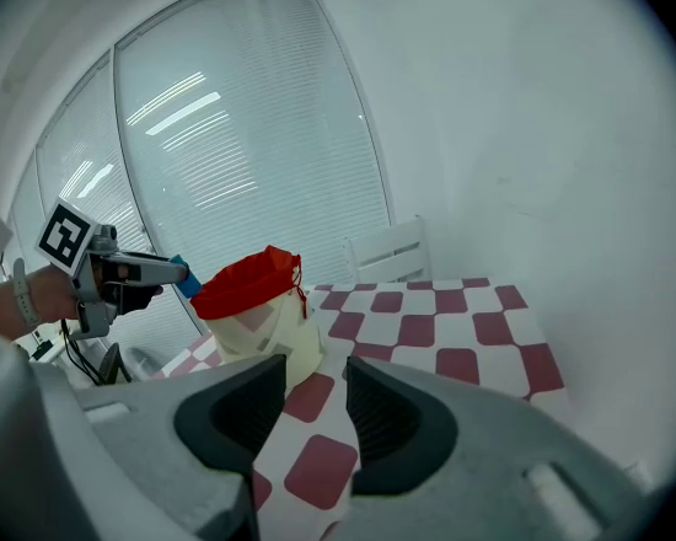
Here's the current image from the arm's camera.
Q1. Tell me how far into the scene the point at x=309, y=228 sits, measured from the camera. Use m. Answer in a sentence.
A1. Measured from the camera, the point at x=309, y=228 is 0.752 m away.

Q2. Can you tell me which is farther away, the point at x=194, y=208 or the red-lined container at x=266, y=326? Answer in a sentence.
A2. Between the point at x=194, y=208 and the red-lined container at x=266, y=326, the one lying at greater depth is the point at x=194, y=208.

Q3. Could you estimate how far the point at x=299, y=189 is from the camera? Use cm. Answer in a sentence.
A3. From where the picture was taken, the point at x=299, y=189 is about 69.2 cm away.

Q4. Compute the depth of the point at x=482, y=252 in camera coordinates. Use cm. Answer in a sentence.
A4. Measured from the camera, the point at x=482, y=252 is 66.2 cm away.

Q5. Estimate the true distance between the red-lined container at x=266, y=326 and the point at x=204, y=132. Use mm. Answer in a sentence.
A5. From the red-lined container at x=266, y=326 to the point at x=204, y=132 it is 836 mm.

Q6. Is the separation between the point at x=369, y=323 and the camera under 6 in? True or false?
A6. False.

